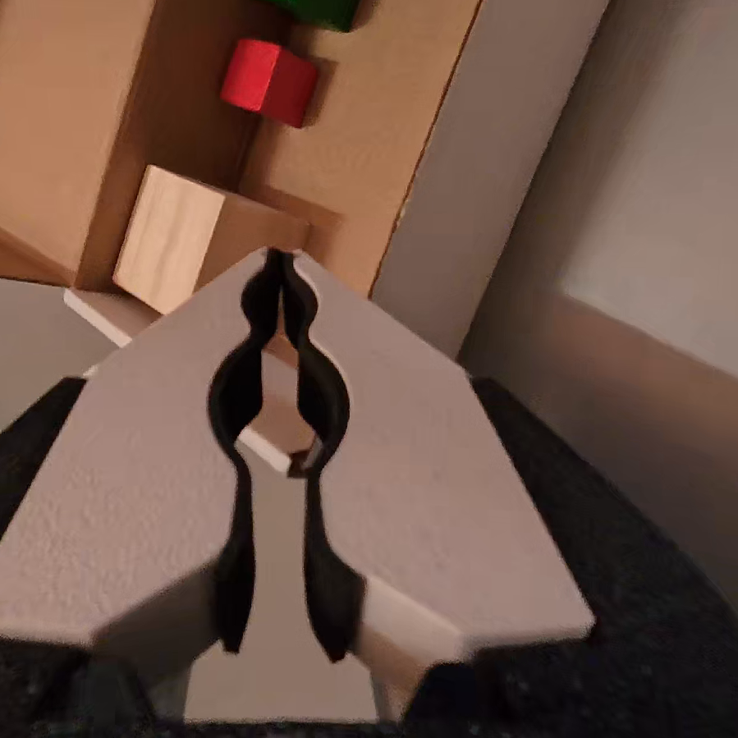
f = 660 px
What distance is the spot at pixel x=671, y=385 from the camera at?
15.2 cm
From where the camera sits, does the spot at pixel x=400, y=69 lie nearer than the spot at pixel x=581, y=511? True or false?
false
Is the camera closer to the spot at pixel x=520, y=620 than to the spot at pixel x=635, y=246? True or false?
true
the depth at the spot at pixel x=574, y=151?
16.3 cm
